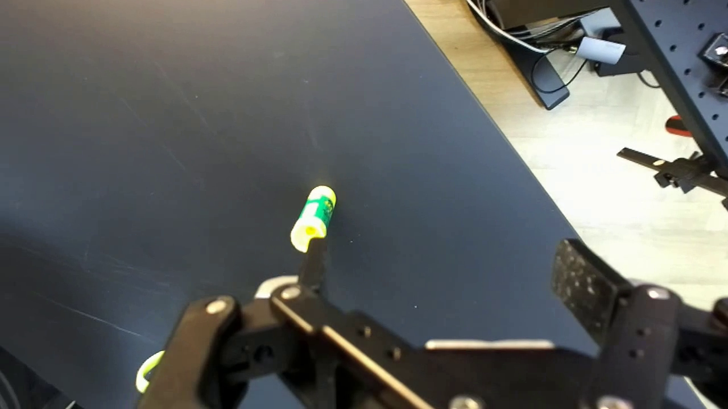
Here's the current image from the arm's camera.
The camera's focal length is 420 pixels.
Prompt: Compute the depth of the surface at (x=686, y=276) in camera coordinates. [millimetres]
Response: 1352

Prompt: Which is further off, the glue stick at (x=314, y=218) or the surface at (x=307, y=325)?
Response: glue stick at (x=314, y=218)

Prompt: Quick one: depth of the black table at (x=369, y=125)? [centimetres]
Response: 45.6

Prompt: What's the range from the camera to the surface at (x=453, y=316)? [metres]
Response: 0.537

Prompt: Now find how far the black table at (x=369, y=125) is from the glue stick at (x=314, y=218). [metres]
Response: 0.131

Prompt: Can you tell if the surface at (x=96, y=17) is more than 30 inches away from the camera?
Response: No.

